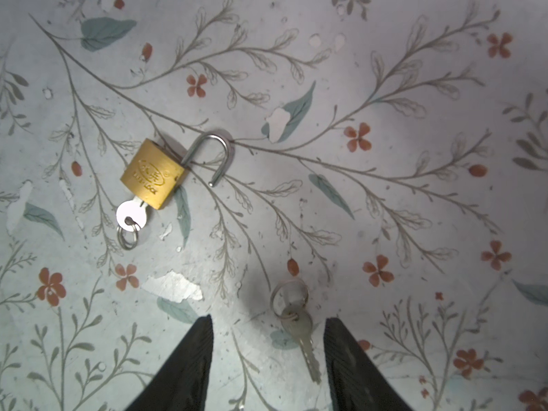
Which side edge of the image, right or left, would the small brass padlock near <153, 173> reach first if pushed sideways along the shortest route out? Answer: left
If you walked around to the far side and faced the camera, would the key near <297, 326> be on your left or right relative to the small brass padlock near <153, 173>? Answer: left
